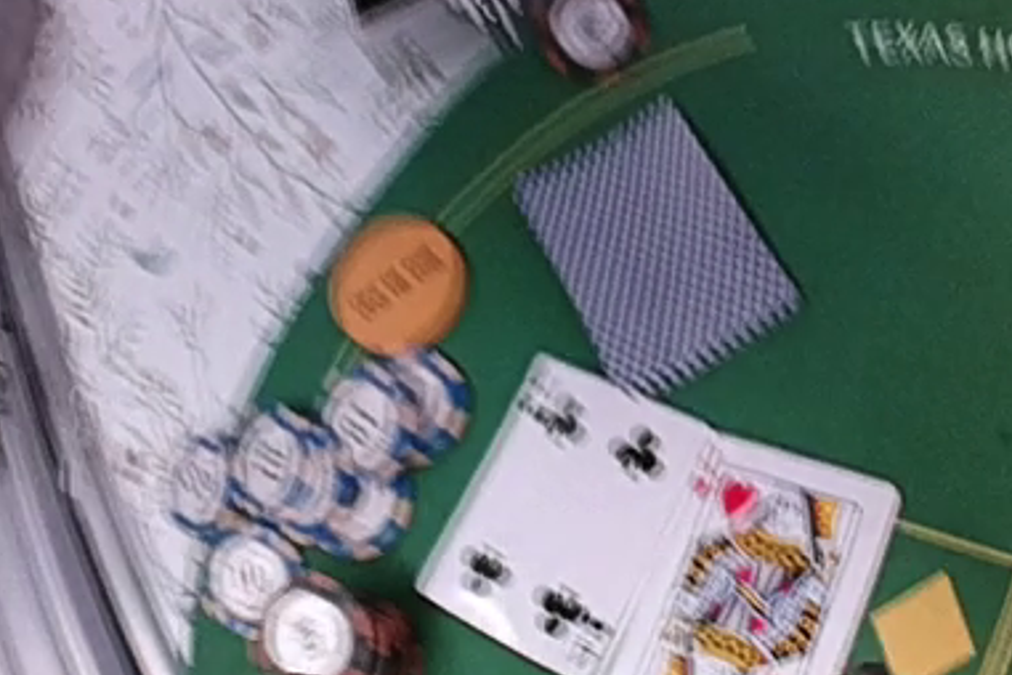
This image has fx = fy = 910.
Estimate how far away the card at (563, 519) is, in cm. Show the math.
Actual size ≈ 8.4 cm
Opposite edges: (502, 642), (625, 395)
Size in pixels = √((625 - 502)² + (642 - 395)²) = 276 px
Distance from the camera = focal length × actual size / size in pixels = 910 × 8.4 / 276 = 27.7 cm
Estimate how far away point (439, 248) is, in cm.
31.3
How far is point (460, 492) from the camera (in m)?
0.277
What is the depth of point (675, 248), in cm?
28.8
